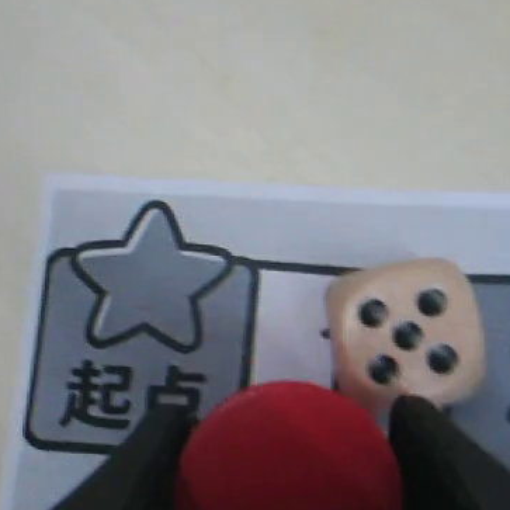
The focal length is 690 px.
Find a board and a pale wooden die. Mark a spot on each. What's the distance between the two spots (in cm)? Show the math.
Board: at (180, 291), depth ~ 17.1 cm
Pale wooden die: at (377, 305), depth ~ 13.7 cm
Gap across the image ~ 4.3 cm
Depth gap = 17.1 - 13.7 = 3.4 cm
Total distance = sqrt(gap across the image**2 + depth gap**2) = sqrt(4.3**2 + 3.4**2) = 5.5 cm
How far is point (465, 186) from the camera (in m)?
0.17
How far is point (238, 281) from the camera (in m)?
0.17
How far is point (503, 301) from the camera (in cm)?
16.3
